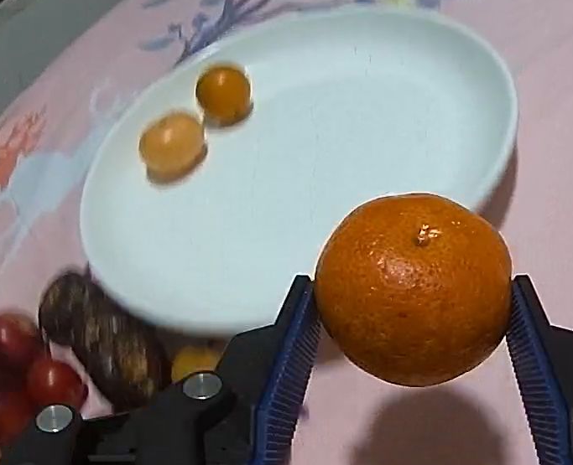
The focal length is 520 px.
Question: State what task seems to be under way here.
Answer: The gripper seems to be moving an orange citrus fruit to or from the white plate.

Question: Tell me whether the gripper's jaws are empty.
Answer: No, they aren't.

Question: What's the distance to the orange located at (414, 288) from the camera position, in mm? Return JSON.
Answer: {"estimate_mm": 100}

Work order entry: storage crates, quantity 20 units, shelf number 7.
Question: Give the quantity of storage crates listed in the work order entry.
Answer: 20 units

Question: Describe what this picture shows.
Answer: A gripper holds an orange citrus fruit near a white plate with two small round items on it, with more produce beside it on a pink patterned cloth.

